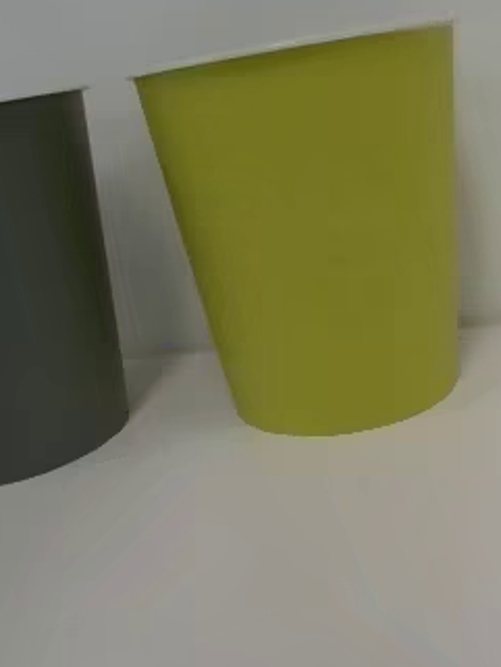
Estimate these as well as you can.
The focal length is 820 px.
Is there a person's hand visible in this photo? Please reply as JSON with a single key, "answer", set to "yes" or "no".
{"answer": "no"}
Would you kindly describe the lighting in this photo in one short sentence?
The lighting is rather dim and soft.
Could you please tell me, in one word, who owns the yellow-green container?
Unknown
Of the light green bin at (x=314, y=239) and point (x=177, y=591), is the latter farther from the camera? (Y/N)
N
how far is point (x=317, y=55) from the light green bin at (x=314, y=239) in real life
9.9 cm
